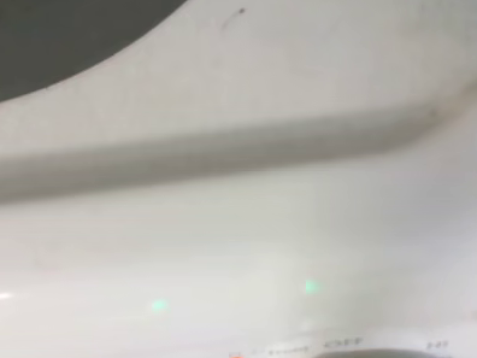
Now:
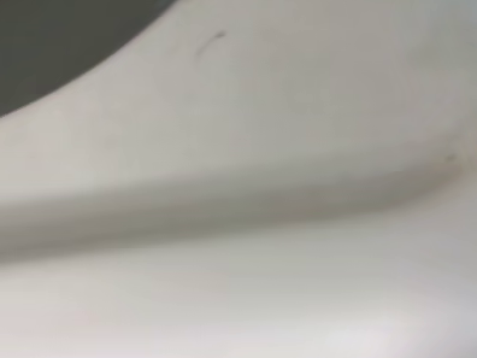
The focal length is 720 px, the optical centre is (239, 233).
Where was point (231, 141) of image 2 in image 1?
[252, 100]
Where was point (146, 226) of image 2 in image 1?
[183, 169]
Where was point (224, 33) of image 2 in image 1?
[246, 10]
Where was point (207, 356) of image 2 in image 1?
[234, 271]
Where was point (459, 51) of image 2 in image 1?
[442, 22]
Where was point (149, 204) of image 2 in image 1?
[186, 152]
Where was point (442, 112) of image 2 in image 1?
[427, 73]
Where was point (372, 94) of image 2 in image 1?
[369, 59]
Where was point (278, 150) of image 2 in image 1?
[291, 106]
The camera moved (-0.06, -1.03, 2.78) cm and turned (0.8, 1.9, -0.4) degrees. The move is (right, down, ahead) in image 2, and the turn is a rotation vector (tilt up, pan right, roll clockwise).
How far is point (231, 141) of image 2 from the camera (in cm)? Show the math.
Same point in image 1: (252, 100)
Lens distortion: small
Without the rotation = (252, 100) rotated by (-0.8, -1.9, 0.4) degrees = (229, 110)
Shift in y = 110 - 141 = -31 px
Pixels from centre = 110 - 233 = -123 px
Depth = (focal length * move down - pixels from centre * move ahead) / shift = (720 * (-1.03) - (-123) * 2.78) / (-31) = (-741.6 - (-341.94)) / (-31) = -399.66 / (-31) = 12.9 cm
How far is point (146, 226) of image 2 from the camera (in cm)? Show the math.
Same point in image 1: (183, 169)
Lens distortion: small
Without the rotation = (183, 169) rotated by (-0.8, -1.9, 0.4) degrees = (159, 178)
Shift in y = 178 - 226 = -48 px
Pixels from centre = 178 - 233 = -55 px
Depth = (focal length * move down - pixels from centre * move ahead) / shift = (720 * (-1.03) - (-55) * 2.78) / (-48) = (-741.6 - (-152.9)) / (-48) = -588.7 / (-48) = 12.3 cm
